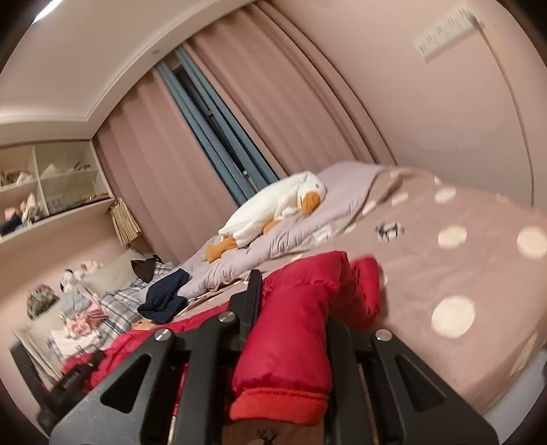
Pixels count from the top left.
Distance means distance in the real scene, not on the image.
The Euclidean distance from point (255, 76) to point (386, 158) measures 124 cm.
The Euclidean distance from point (133, 294) to point (210, 65) measures 195 cm.
The Euclidean distance from point (313, 190) to point (132, 252) measures 184 cm.
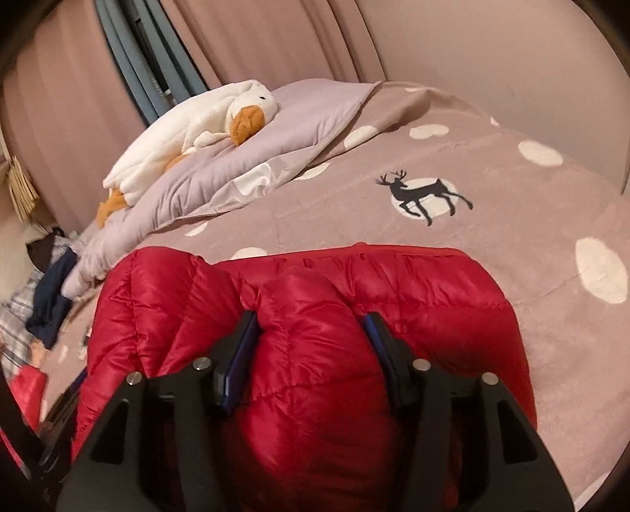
The Euclidean distance from point (192, 93) to point (393, 356) measures 132 cm.
The Euclidean distance from point (149, 328) to point (226, 112) measures 65 cm.
The Euclidean distance from point (317, 117) to point (251, 364) measures 45 cm.
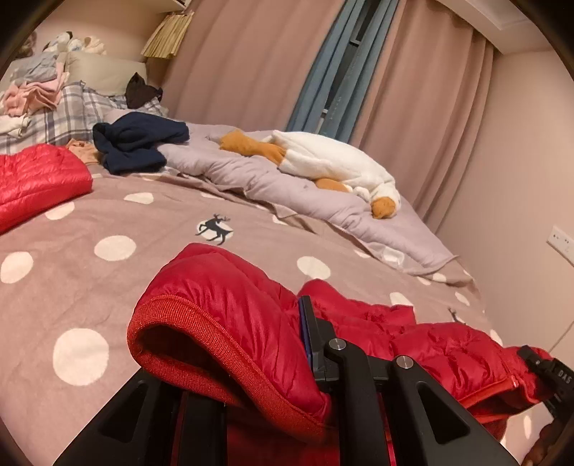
The Euclidean distance from point (451, 199) to point (456, 367) measures 165 cm.
The Euclidean distance from point (261, 141) to point (333, 216) measures 43 cm.
The Euclidean distance from point (431, 158) to point (354, 268) measures 128 cm.
